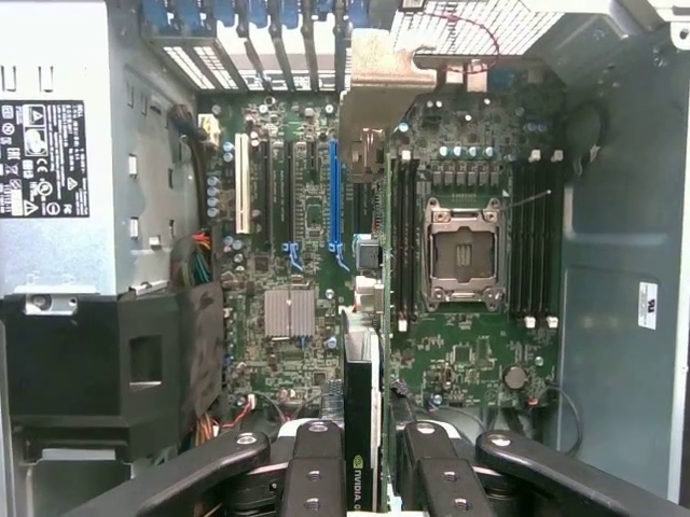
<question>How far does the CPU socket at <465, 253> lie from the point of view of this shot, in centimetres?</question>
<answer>38.4cm</answer>
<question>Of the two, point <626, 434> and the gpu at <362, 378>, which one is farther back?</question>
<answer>point <626, 434></answer>
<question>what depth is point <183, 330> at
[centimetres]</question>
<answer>27.9cm</answer>
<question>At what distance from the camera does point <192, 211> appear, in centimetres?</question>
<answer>36.5cm</answer>
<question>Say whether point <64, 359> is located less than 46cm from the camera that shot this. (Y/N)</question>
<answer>Y</answer>
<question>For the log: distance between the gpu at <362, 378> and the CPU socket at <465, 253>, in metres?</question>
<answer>0.285m</answer>
